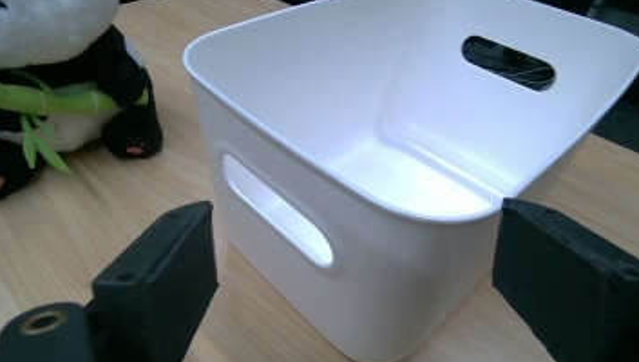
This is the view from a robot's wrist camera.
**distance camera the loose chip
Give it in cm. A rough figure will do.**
Loose chip not visible.

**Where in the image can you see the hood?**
Not visible.

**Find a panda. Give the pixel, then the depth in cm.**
[38, 60], 27 centimeters

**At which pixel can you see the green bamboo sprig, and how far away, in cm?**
[38, 102], 28 centimeters

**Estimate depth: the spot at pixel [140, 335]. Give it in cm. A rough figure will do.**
6 centimeters.

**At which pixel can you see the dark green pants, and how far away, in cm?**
Not visible.

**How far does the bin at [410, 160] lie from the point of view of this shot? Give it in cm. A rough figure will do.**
39 centimeters.

